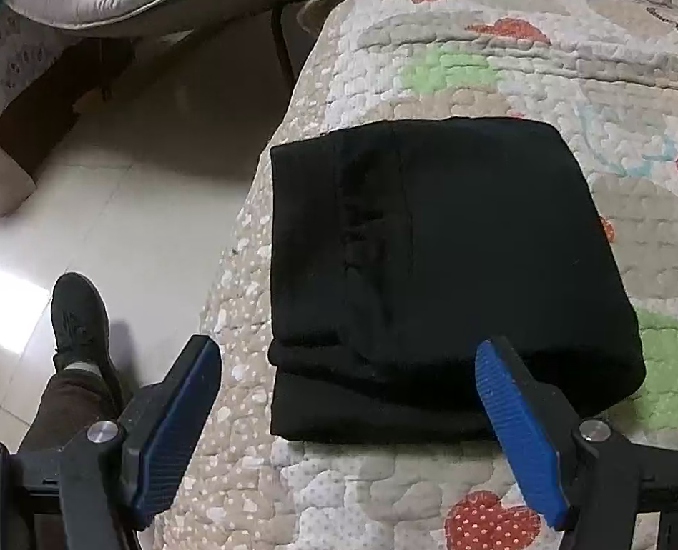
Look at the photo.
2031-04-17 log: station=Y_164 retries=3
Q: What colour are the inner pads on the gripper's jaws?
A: The inner pads on the gripper's jaws are blue.
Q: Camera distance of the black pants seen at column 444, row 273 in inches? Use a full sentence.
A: Looking through the camera, the black pants seen at column 444, row 273 is about 7.5 inches away.
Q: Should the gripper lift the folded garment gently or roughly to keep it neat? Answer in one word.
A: Gently
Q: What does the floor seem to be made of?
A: Smooth, shiny tiles
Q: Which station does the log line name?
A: The log line names station Y_164.
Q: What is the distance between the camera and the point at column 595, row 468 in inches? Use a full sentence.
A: The z-distance from the camera to the point at column 595, row 468 is 2.5 inches.
